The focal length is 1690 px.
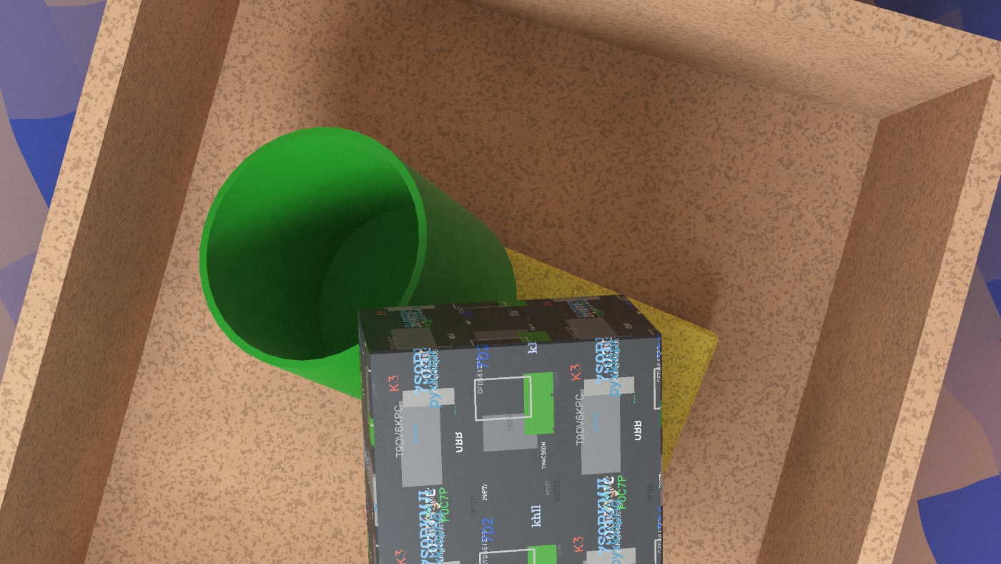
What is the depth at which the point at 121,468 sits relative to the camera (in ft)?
2.385

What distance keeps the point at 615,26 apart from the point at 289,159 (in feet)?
0.475

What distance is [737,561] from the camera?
728mm

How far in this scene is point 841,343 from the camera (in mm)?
679

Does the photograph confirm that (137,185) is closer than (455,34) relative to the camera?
Yes

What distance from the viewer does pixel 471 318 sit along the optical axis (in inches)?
22.28

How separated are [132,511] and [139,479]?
0.046ft

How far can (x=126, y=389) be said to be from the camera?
0.713m

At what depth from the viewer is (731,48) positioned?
0.652 meters

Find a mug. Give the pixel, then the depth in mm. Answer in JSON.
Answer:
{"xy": [336, 250], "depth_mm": 710}

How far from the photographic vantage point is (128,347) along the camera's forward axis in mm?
694

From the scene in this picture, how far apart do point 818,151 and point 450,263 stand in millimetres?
198

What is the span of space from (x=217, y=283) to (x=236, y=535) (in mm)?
153

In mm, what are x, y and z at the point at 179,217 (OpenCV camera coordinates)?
(-137, -28, 725)

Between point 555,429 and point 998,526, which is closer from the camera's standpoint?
point 555,429

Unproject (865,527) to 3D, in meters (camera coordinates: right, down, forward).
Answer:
(0.121, 0.082, 0.563)

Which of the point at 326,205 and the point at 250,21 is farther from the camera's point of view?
the point at 250,21

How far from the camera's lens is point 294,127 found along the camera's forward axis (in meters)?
0.726
